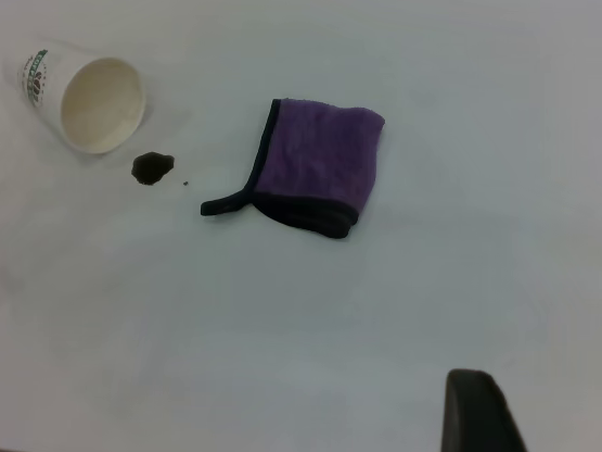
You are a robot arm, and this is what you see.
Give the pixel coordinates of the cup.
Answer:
column 82, row 100
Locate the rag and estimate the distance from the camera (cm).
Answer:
column 317, row 166, 57.9 centimetres
